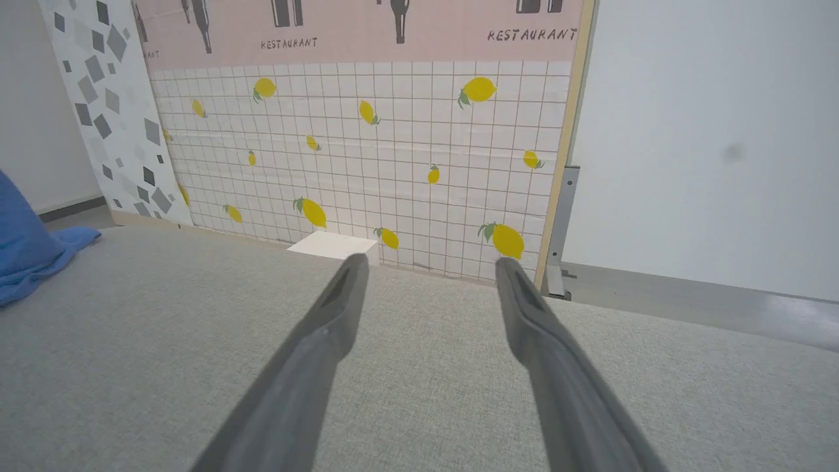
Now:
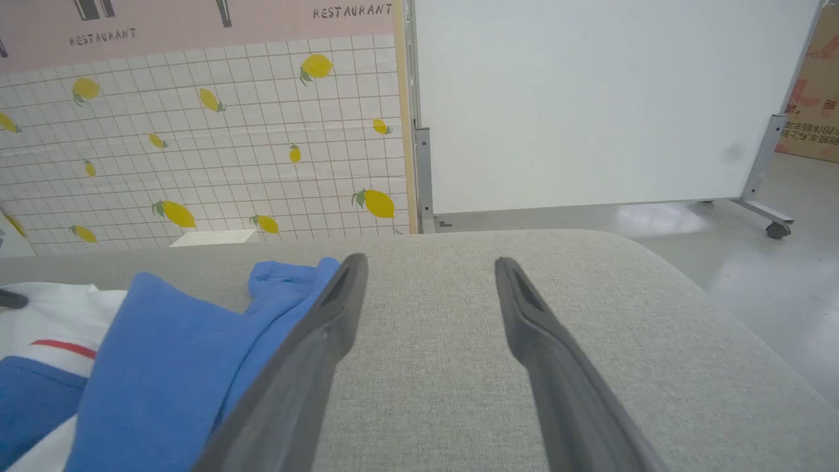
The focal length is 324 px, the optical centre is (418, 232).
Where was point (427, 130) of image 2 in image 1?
[577, 169]
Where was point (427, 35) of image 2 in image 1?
[601, 66]
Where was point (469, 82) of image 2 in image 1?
[641, 122]
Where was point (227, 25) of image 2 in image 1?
[399, 41]
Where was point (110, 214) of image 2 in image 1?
[258, 201]
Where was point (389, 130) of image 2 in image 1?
[540, 164]
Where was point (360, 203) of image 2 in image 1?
[487, 236]
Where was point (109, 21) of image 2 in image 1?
[296, 29]
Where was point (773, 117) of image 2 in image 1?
out of view
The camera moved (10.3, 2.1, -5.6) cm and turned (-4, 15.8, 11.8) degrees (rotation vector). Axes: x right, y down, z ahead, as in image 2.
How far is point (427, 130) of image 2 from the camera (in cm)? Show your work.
Match in image 1: (577, 169)
Lens distortion: small
With the camera's turn undone = (577, 169) rotated by (4, -15.8, -11.8) degrees = (463, 131)
Shift in x = 463 - 427 = 36 px
Pixels from centre = 463 - 418 = 45 px
Depth = (focal length × move right - pixels from centre × move ahead) / shift = (324 × 10.3 - 45 × (-5.6)) / 36 = (3337.2 - (-252)) / 36 = 3589.2 / 36 = 99.7 cm
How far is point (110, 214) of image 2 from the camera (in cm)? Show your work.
Match in image 1: (258, 201)
Lens distortion: too large to triangulate
Depth by eye ≈ 93.3 cm
